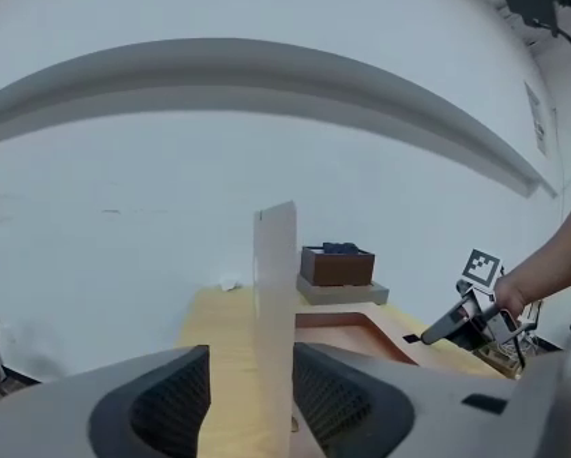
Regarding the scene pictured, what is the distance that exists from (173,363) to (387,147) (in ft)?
3.054

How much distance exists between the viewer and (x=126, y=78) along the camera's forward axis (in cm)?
51.6

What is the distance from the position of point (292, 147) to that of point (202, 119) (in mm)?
314

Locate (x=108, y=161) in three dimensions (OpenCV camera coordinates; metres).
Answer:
(-0.584, -0.245, 0.528)

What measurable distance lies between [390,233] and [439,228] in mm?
316

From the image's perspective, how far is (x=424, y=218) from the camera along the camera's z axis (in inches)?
33.69

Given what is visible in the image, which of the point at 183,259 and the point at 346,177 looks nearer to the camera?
the point at 183,259

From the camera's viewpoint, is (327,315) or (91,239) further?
(91,239)

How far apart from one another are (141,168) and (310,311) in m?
0.661

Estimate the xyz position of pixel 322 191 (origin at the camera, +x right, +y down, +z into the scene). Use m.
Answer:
(0.129, -0.131, 0.722)

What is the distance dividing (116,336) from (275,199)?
79.4cm

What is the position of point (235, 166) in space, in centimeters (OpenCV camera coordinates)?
(-15.9, -20.4, 64.2)

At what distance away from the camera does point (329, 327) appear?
0.414 meters

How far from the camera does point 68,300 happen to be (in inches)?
19.64

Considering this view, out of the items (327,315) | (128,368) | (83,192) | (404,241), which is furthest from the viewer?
(404,241)

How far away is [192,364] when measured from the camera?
0.080 meters

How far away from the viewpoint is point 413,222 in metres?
0.839

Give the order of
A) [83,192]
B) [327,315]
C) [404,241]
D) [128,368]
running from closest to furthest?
1. [128,368]
2. [327,315]
3. [83,192]
4. [404,241]

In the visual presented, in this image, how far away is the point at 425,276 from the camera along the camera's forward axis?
88.4cm

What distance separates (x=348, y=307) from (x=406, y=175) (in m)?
0.654

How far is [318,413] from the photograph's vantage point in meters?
0.081

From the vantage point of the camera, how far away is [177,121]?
0.584 metres
